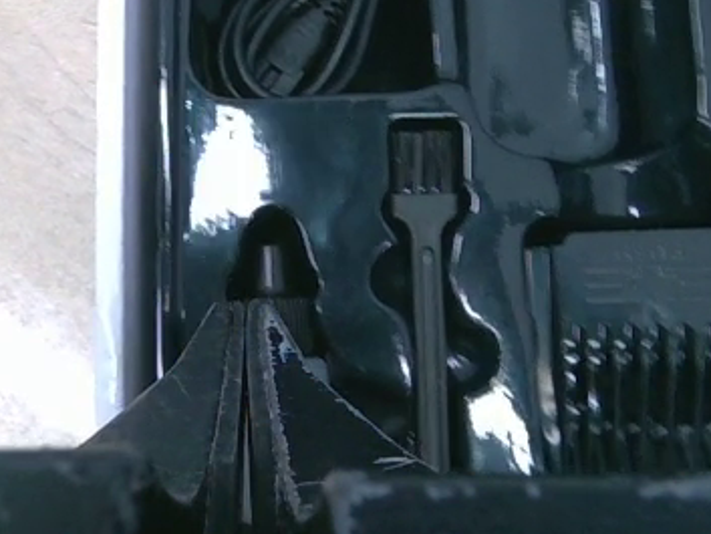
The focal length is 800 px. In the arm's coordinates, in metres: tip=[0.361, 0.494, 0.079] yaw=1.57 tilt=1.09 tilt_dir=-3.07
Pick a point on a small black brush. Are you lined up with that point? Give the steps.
Small black brush: at (423, 152)
Where the gripper would land, going straight down: (278, 341)
Offset right in the image: about 0.035 m
Offset up in the image: about 0.033 m
Image right, in the arm's axes = (cos(yaw), sin(yaw)) = (cos(1.57), sin(1.57)) = (0.001, 1.000)
Image up, in the arm's axes = (-sin(yaw), cos(yaw)) = (-1.000, 0.001)
Move = offset right * image right + offset up * image up = 0.035 * (0.001, 1.000) + 0.033 * (-1.000, 0.001) = (-0.033, 0.035) m
Target = tip + move = (0.361, 0.494) + (-0.033, 0.035) = (0.328, 0.529) m
Distance to move = sqrt((-0.033)^2 + 0.035^2) = 0.048 m
Lined up (within 0.02 m)? 0.048 >= 0.02, so no
